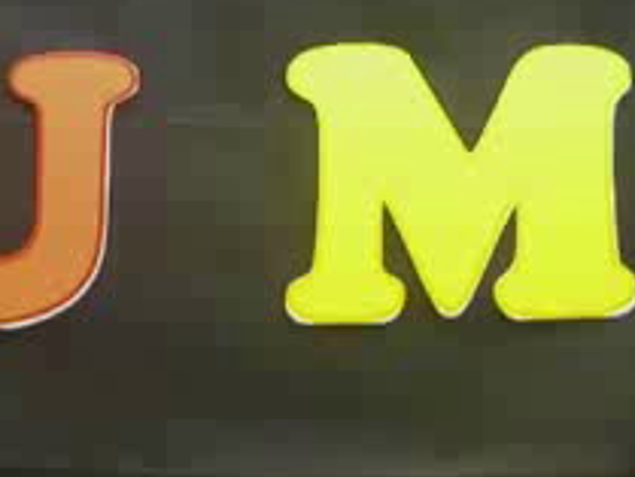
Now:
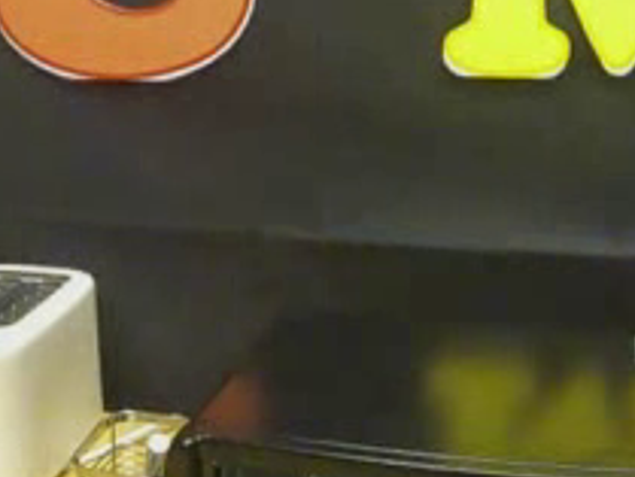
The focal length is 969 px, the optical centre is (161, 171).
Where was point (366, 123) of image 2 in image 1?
[211, 366]
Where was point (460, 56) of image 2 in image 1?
[301, 304]
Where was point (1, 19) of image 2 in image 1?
out of view
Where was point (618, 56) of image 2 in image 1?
[450, 298]
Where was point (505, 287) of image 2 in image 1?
out of view
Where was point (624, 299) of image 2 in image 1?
out of view
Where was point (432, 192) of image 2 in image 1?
[276, 430]
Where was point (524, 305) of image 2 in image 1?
out of view
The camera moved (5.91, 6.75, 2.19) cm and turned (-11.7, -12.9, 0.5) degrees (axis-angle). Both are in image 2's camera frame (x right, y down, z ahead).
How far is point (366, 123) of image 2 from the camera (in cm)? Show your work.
Same point in image 1: (211, 366)
Lens distortion: too large to triangulate
Depth by eye ≈ 79.6 cm
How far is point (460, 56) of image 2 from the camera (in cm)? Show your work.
Same point in image 1: (301, 304)
Lens distortion: too large to triangulate
Depth by eye ≈ 77.1 cm
